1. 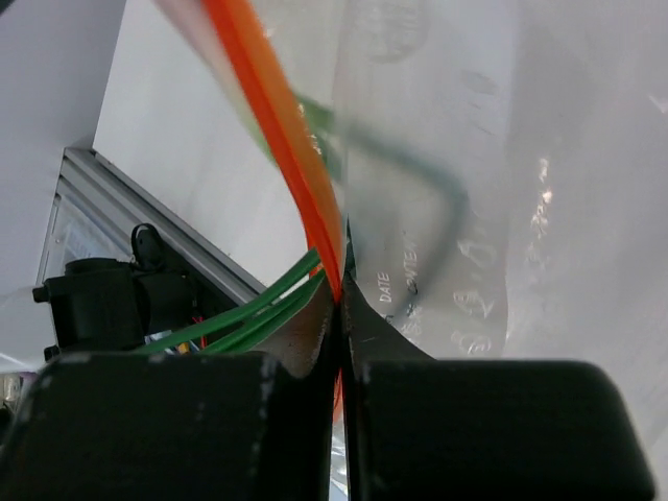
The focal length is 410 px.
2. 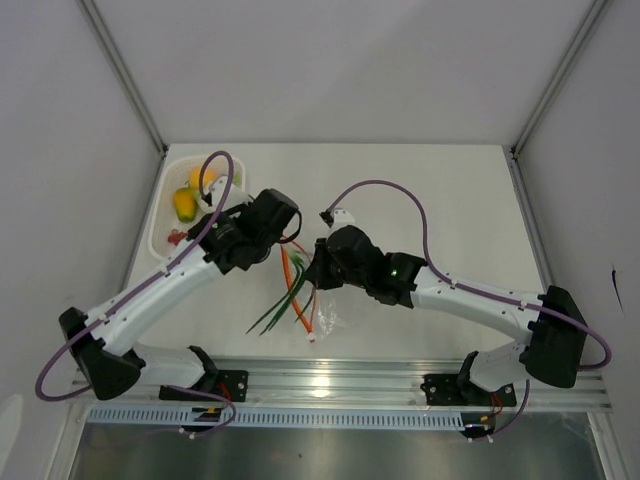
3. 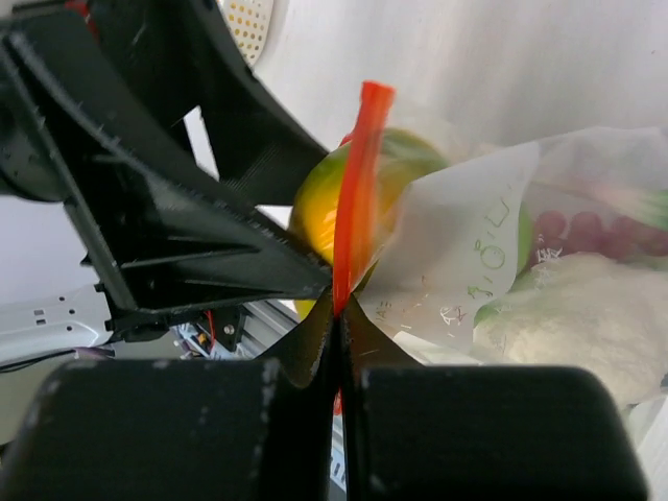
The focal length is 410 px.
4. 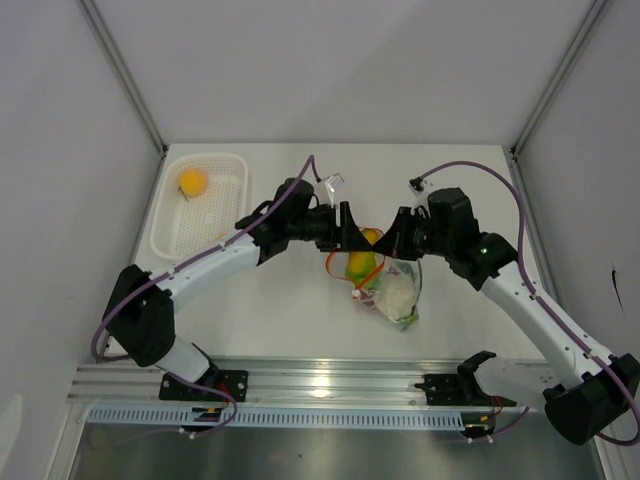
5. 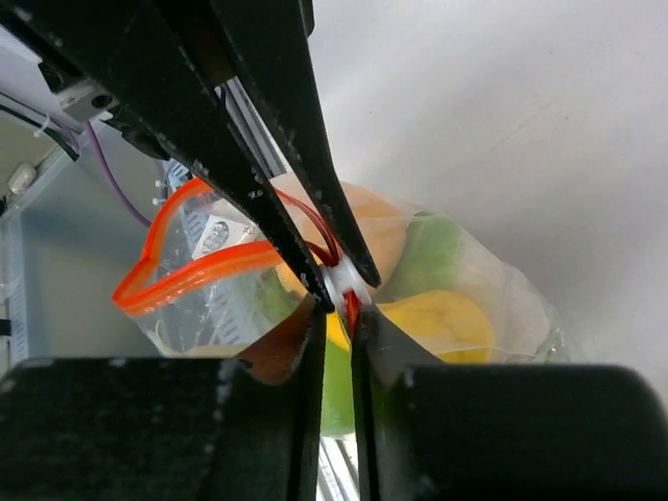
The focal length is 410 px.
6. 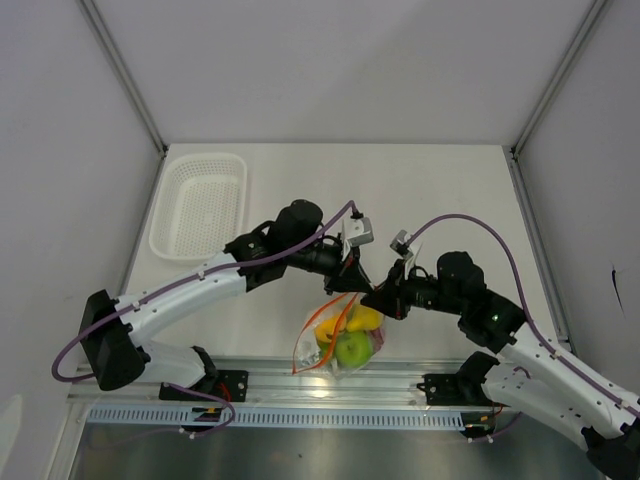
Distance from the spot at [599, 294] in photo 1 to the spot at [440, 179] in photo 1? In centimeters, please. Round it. 13 centimetres.
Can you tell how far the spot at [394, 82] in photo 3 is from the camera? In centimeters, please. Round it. 38 centimetres.
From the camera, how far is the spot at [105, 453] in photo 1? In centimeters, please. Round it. 3 centimetres.
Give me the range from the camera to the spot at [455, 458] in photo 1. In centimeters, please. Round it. 3 centimetres.
